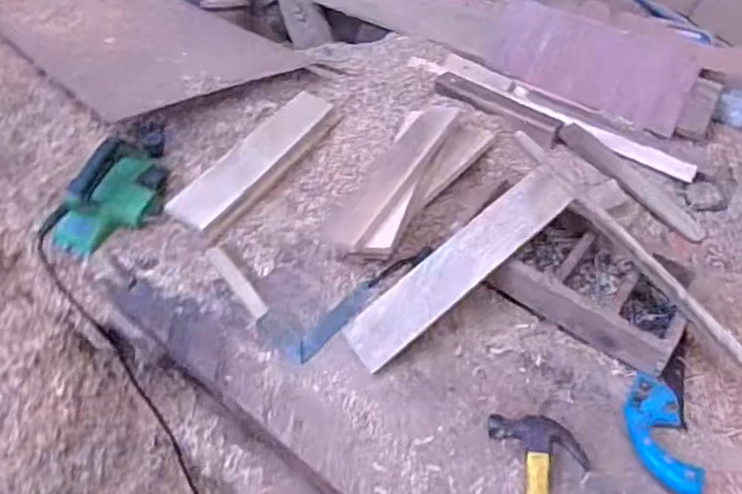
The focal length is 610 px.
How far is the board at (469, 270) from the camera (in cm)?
92.9
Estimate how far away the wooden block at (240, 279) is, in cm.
103.5
